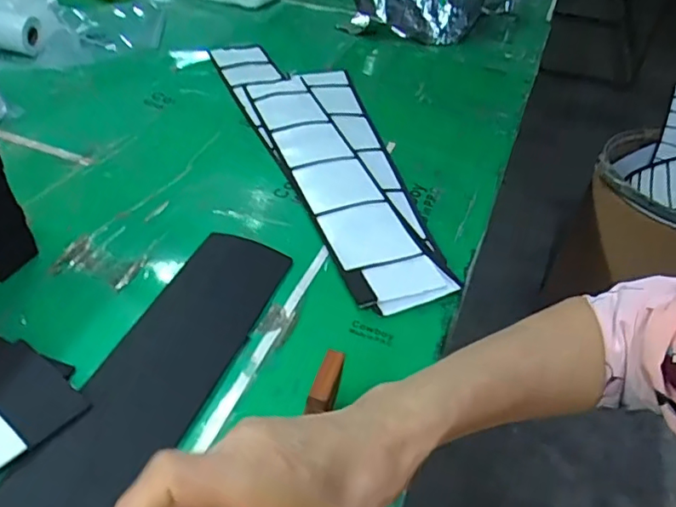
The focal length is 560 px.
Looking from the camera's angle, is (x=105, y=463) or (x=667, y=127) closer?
(x=105, y=463)

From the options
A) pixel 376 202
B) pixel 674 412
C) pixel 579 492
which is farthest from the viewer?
pixel 579 492

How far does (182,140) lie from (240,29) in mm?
603

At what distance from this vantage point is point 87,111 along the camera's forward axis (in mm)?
803

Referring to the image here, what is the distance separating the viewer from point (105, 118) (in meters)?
0.778

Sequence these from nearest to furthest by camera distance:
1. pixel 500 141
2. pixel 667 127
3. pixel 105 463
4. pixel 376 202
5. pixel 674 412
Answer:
pixel 674 412 → pixel 105 463 → pixel 376 202 → pixel 500 141 → pixel 667 127

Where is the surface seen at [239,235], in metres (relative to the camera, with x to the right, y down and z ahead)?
(-0.110, -0.020, 0.622)

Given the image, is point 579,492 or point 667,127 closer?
point 579,492

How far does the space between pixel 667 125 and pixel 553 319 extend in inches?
47.34

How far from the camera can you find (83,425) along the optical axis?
0.429m

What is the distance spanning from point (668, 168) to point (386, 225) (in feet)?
2.317

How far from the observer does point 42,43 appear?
0.916 m

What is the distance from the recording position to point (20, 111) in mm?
765

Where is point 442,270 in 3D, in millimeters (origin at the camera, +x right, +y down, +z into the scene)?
(108, 18, 578)

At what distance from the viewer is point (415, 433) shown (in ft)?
0.815

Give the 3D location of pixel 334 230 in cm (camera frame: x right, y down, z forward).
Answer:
(-0.4, -2.5, 61.6)

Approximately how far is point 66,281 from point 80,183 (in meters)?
0.165

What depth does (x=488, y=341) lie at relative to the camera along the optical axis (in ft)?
1.046

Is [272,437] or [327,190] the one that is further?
[327,190]

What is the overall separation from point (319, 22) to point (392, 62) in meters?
0.232

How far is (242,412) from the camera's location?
0.455m

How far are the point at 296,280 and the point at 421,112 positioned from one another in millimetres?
440

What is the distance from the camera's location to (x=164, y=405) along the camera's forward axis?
454 mm
